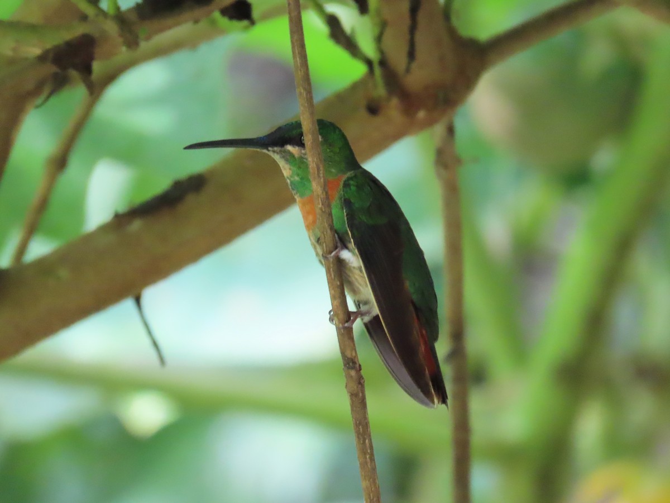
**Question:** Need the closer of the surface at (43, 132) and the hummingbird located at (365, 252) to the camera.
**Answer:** The hummingbird located at (365, 252)

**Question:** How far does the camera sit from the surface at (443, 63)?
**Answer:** 33.7 centimetres

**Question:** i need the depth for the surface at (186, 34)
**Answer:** 35.9 centimetres

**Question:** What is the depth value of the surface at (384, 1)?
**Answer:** 32.1 centimetres

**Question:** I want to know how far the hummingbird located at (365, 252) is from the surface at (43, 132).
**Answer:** 19.4 centimetres

